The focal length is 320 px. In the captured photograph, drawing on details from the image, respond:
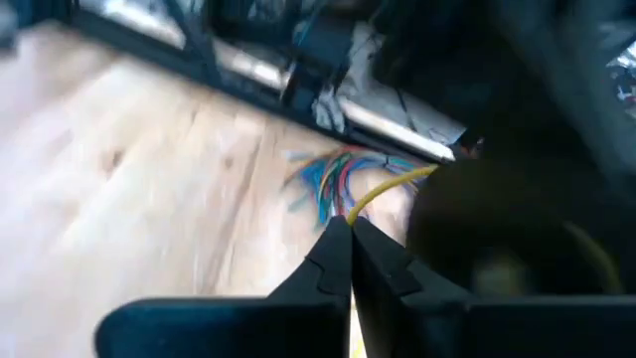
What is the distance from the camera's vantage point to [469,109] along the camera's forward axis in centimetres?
8.9

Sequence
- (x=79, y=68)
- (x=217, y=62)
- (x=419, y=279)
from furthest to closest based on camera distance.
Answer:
(x=217, y=62) > (x=79, y=68) > (x=419, y=279)

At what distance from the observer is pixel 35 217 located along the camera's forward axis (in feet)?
0.790

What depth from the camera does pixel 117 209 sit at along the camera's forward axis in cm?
27.6

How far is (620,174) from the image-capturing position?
66mm

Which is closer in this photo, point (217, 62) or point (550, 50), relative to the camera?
point (550, 50)

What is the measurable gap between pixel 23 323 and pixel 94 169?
0.139m

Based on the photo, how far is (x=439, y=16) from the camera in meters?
0.088

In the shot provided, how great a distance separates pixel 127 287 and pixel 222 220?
0.332 ft

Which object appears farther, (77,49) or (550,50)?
(77,49)

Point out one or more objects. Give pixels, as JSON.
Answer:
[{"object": "yellow cord", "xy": [370, 200]}]

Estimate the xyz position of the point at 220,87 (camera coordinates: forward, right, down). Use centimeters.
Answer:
(48.3, -14.5, -13.4)

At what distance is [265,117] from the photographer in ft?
1.606

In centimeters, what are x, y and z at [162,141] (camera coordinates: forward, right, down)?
(35.8, -17.1, -3.8)

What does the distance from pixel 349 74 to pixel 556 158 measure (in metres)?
0.425

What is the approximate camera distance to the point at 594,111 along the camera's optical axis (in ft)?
0.220

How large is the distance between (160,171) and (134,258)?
10.2cm

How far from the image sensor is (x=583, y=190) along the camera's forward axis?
72mm
